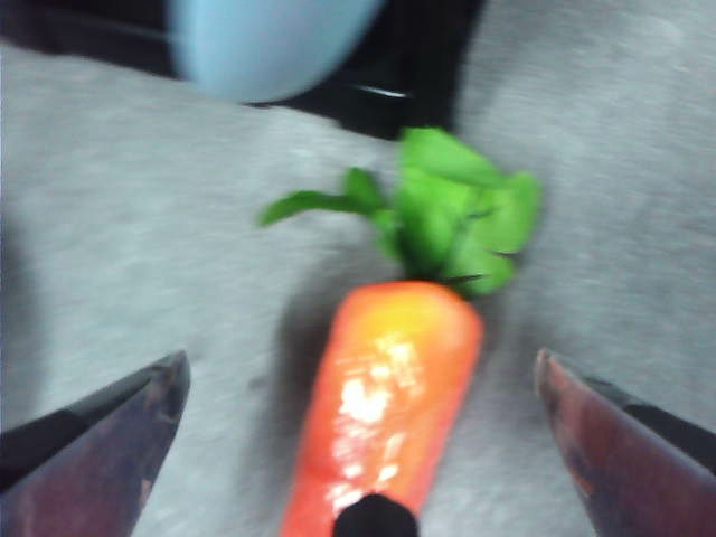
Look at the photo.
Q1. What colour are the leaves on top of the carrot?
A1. The carrot's leaves are green.

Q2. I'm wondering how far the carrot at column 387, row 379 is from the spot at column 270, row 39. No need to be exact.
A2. Roughly 8cm.

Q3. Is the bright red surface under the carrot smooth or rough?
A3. The surface under the carrot is grey, not bright red, and it looks slightly rough.

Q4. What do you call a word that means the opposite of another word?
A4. An antonym

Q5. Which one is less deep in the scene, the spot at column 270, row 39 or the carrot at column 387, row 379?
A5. Closer: the spot at column 270, row 39

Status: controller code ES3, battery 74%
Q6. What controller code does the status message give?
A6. The controller code is ES3.

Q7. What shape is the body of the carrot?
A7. Long with a rounded top

